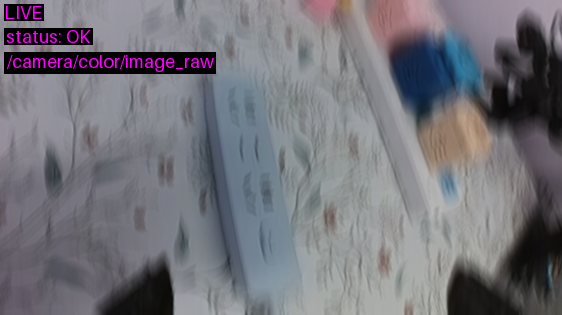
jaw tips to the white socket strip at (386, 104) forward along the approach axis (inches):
11
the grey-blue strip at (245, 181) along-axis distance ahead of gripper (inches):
5
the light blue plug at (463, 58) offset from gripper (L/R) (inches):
right 7
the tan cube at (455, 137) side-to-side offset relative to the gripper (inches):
right 6
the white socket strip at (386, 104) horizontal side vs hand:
right
